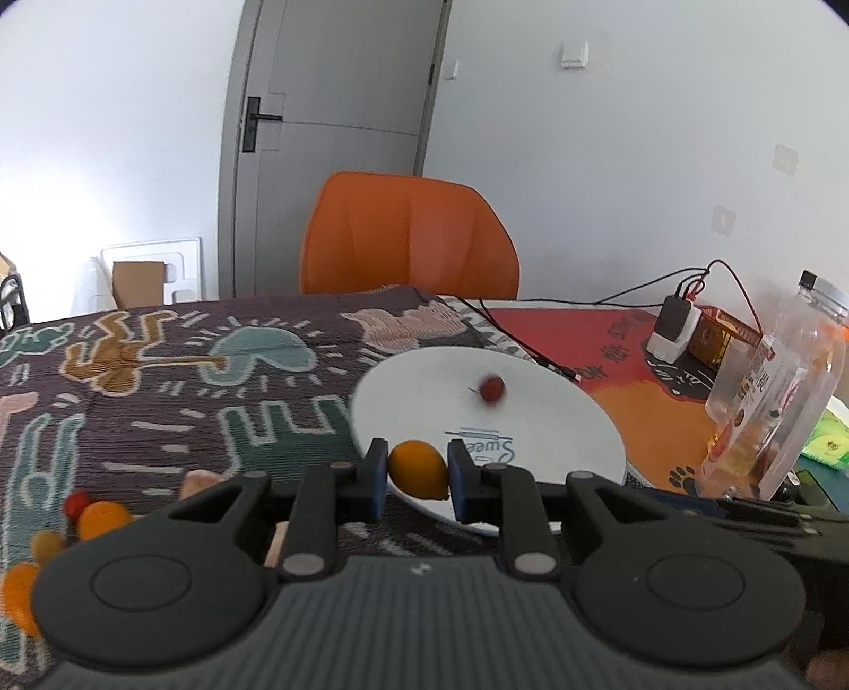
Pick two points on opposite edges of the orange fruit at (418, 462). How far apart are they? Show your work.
True size ≈ 2.0 cm
Opposite edges: (418, 440), (418, 498)
Size in the image = 498 - 440 = 58 px
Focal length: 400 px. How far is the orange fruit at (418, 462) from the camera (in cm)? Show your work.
Depth = focal length · true size / size in the image = 400 · 2.0 / 58 = 13.8 cm
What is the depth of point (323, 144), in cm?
141.4
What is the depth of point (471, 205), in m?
0.82
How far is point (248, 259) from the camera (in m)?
1.51
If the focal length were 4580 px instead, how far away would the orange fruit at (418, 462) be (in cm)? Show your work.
Depth = focal length · true size / size in the image = 4580 · 2.0 / 58 = 157.9 cm
